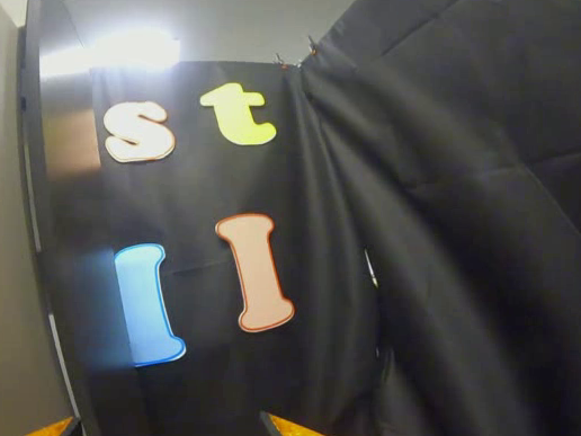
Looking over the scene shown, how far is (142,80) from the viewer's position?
3.179ft

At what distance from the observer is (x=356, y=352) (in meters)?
0.919

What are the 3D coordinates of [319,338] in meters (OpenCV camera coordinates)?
(0.090, 0.350, 0.904)

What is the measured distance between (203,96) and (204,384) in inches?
36.07

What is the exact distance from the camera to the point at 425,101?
2.493 ft

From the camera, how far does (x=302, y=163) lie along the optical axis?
1074 millimetres

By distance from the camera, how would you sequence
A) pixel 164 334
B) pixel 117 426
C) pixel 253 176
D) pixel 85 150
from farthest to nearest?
1. pixel 253 176
2. pixel 164 334
3. pixel 85 150
4. pixel 117 426

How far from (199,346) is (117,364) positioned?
14.24 inches

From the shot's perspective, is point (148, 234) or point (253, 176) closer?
point (148, 234)

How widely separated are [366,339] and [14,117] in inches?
37.90

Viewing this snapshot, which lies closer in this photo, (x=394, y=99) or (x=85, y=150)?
(x=85, y=150)

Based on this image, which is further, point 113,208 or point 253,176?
point 253,176

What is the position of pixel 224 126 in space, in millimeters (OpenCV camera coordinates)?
(-174, -302, 1005)

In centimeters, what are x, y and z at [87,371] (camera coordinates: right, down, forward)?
(-17.0, 15.1, 24.7)

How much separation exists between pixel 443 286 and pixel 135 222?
72.7cm

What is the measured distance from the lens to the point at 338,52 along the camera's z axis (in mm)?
1011

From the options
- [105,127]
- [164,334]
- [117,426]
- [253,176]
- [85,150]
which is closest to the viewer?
[117,426]

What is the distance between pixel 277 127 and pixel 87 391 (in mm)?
995

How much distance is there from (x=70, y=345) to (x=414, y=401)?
888mm

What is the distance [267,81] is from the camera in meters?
1.175

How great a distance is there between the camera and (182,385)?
685 mm

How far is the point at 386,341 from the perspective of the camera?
3.106ft

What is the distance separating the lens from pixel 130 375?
0.456 m
